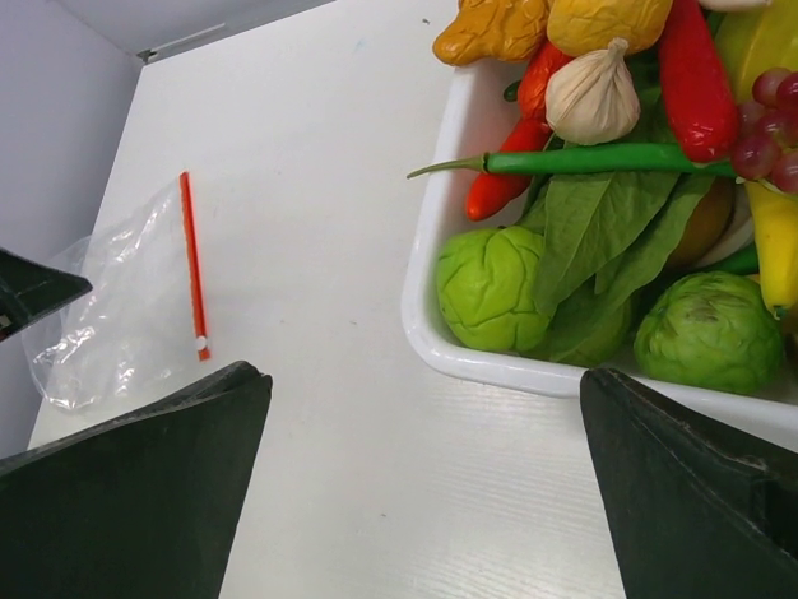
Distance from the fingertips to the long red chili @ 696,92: 20.1 cm.
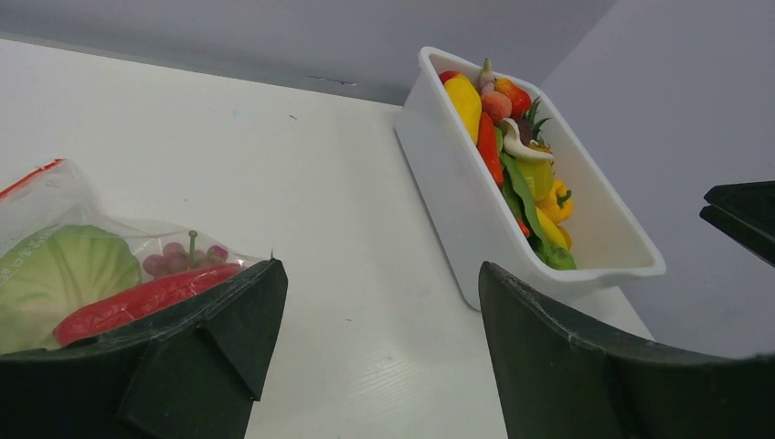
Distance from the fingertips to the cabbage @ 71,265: 24.3 cm.
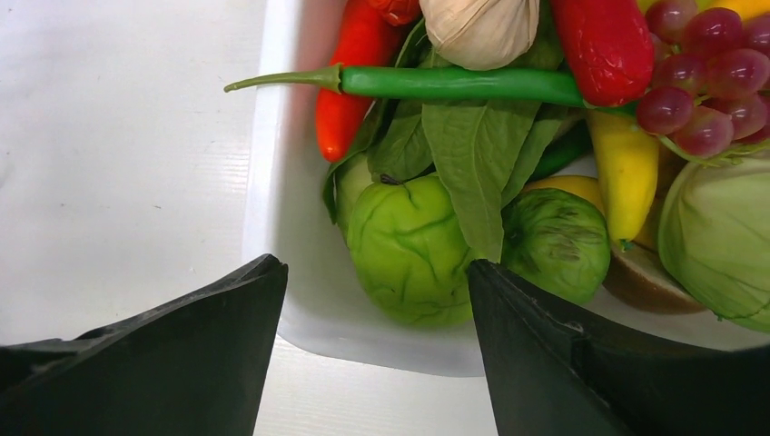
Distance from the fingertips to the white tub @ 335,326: 4.1 cm.
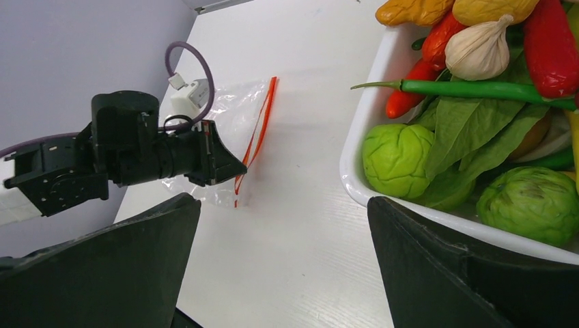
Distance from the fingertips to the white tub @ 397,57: 22.9 cm.
